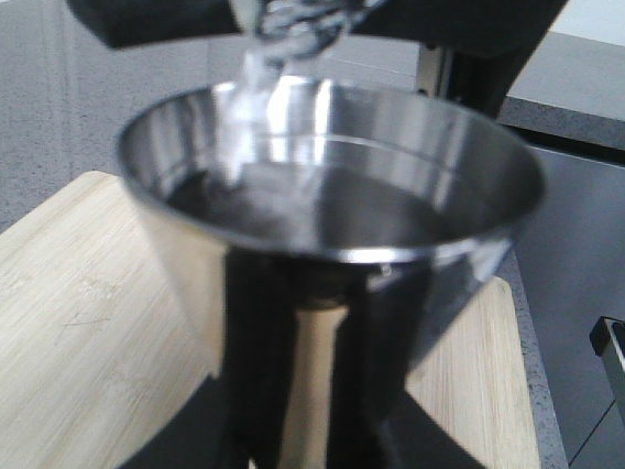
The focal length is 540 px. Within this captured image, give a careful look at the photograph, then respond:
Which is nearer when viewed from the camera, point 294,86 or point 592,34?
point 294,86

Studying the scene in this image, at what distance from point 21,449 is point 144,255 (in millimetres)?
119

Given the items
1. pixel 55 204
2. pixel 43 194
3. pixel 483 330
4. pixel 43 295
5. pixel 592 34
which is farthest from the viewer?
pixel 592 34

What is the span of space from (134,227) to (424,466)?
10.74 inches

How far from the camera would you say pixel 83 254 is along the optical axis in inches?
11.28

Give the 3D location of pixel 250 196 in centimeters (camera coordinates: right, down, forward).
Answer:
(-1.3, -0.8, 11.3)

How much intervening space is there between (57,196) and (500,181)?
29.8 centimetres

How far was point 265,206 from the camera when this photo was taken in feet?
0.373

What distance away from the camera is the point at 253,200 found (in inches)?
4.45

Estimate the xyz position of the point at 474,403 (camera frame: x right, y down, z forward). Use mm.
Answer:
(74, 77, 253)

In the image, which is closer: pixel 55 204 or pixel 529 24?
pixel 529 24

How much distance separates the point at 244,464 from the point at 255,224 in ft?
0.168

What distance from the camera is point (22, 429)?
0.662 feet

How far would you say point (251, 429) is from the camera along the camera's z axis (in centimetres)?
7.4

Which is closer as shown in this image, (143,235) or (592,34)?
(143,235)

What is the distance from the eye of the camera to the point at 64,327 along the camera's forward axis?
0.244 m

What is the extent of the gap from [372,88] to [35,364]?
0.190 metres

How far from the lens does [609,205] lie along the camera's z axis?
29.41 inches

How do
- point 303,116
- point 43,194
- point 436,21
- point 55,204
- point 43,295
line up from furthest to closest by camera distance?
point 43,194 → point 55,204 → point 43,295 → point 303,116 → point 436,21

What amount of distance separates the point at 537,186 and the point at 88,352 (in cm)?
21.1

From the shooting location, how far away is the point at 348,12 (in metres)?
0.083

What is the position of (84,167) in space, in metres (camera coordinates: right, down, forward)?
(-0.168, -0.049, 0.396)

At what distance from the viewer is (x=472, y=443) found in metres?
0.234
